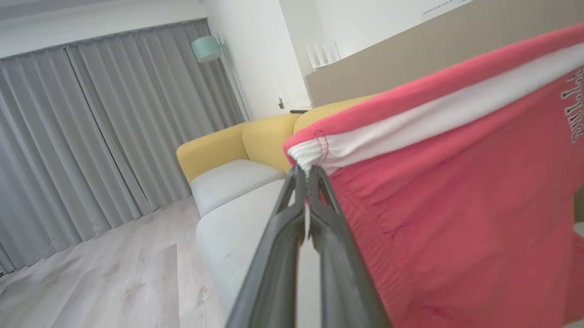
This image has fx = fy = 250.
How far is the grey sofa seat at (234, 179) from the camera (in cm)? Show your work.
Real span: about 55.1 cm
Edge pixels: (194, 199), (264, 165)
Apparent span = sqrt((264 - 194)^2 + (199 - 165)^2) = 78 px
Depth = focal length * real span / apparent span = 250 * 55.1 / 78 = 176.6 cm
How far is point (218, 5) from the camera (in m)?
2.637
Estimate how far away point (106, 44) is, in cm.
271.9
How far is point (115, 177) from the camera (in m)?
2.815
